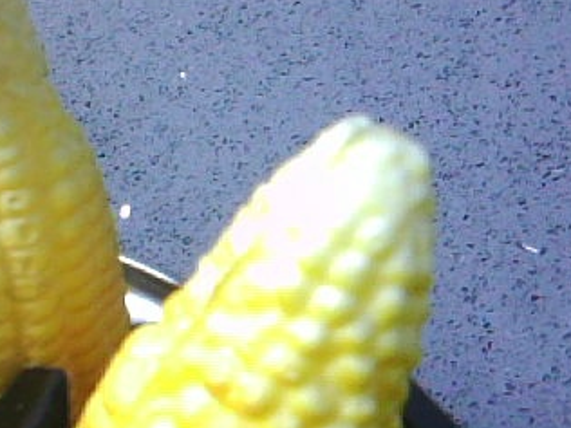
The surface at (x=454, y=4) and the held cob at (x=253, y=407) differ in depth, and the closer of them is the held cob at (x=253, y=407).
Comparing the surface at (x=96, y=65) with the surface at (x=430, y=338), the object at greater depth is the surface at (x=96, y=65).
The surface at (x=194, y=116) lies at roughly 36.7 cm from the camera.
